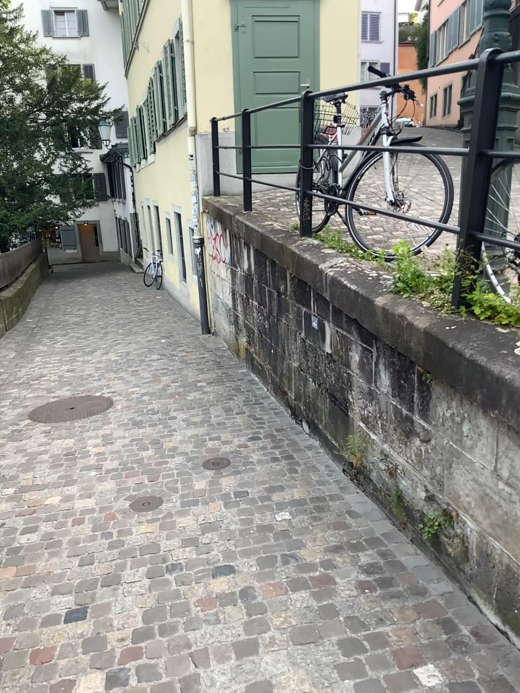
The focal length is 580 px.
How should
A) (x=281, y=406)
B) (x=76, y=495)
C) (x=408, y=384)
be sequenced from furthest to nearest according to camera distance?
(x=281, y=406), (x=76, y=495), (x=408, y=384)

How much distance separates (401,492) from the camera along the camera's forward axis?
2.76 meters

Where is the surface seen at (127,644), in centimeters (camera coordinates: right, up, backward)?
(-50, -115, -218)

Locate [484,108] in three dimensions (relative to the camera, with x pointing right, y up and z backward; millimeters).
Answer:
(828, 845, -2109)

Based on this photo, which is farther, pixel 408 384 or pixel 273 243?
pixel 273 243

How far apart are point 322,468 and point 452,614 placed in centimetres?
144

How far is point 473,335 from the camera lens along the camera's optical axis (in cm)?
210

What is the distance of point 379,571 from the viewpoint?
252 cm

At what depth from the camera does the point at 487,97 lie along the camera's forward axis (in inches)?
82.1

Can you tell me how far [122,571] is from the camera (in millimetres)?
2656

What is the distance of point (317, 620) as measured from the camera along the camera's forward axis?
2250 mm

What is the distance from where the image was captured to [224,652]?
211cm

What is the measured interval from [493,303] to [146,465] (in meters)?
2.50

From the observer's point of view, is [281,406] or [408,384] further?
[281,406]

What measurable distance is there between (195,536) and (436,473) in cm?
124

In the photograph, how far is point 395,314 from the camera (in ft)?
8.27

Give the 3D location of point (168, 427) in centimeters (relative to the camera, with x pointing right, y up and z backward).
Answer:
(-71, -69, -448)

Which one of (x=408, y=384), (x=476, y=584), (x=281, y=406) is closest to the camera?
(x=476, y=584)

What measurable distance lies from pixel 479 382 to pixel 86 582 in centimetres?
191

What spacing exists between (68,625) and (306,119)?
3.28 meters

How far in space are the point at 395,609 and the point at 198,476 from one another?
1630mm

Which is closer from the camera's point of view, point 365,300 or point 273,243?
point 365,300

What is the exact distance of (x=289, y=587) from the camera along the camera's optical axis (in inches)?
97.0
